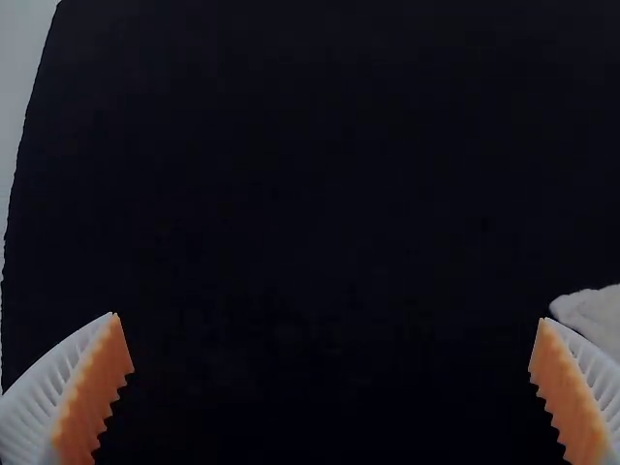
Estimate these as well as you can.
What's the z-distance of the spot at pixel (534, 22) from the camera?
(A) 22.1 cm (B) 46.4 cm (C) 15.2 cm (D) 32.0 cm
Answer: (B)
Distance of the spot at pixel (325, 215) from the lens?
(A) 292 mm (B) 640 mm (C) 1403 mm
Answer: (A)
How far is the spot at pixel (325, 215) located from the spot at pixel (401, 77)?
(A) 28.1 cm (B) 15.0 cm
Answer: (B)
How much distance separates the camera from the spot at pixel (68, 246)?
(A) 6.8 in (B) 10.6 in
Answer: (B)
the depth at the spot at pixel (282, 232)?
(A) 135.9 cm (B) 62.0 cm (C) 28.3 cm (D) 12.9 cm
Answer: (C)
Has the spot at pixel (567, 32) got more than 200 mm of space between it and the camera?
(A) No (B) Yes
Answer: (B)
